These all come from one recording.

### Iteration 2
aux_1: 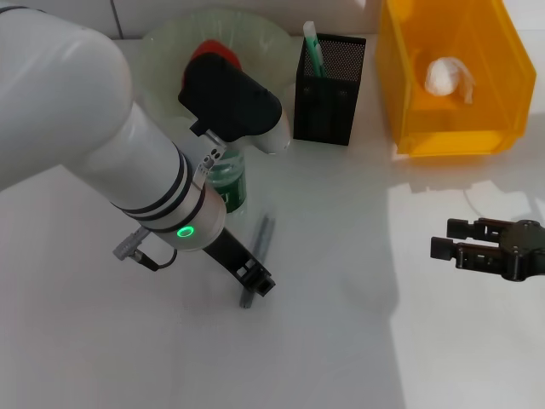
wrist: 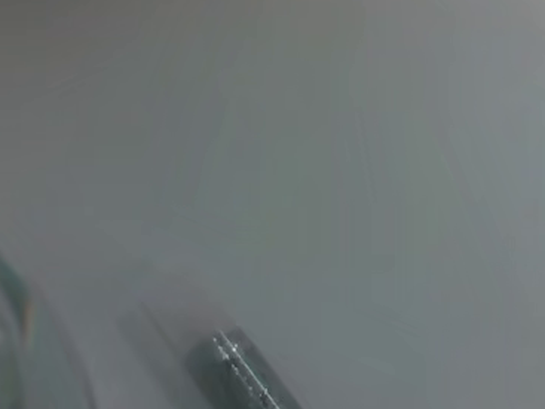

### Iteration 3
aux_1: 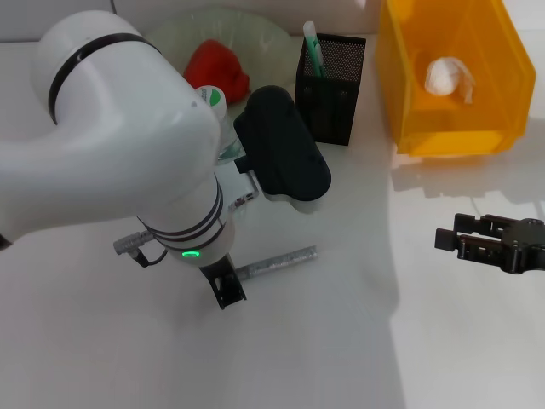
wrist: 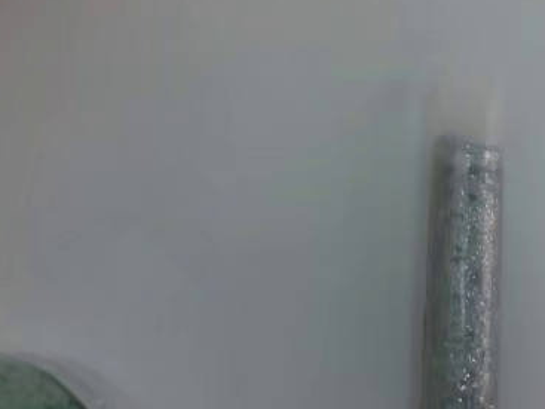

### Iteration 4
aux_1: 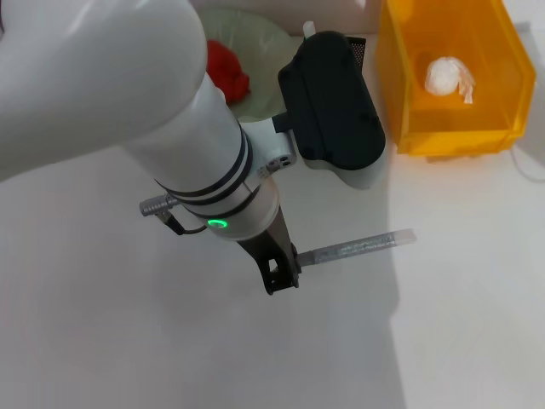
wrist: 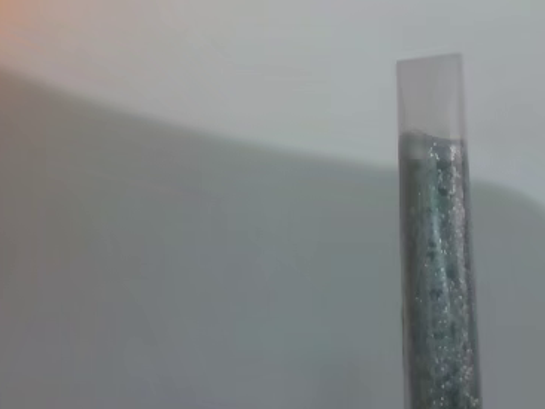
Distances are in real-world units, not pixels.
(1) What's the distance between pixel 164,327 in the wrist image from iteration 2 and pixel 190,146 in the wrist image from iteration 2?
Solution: 0.046 m
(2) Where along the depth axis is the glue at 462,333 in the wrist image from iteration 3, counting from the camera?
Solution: 0.198 m
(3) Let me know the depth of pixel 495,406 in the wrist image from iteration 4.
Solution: 0.257 m
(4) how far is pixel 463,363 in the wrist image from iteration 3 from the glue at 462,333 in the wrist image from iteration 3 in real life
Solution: 0.006 m
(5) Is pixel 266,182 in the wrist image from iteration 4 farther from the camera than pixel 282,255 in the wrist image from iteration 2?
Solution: yes
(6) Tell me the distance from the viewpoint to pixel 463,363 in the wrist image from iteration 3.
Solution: 0.197 m
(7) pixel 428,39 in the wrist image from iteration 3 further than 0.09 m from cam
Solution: yes
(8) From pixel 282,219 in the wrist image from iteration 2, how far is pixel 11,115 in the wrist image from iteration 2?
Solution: 0.071 m
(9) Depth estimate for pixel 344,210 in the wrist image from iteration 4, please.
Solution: 0.277 m
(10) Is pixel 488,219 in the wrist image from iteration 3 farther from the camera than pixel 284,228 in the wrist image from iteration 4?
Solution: no
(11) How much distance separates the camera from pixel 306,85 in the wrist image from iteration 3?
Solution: 0.210 m
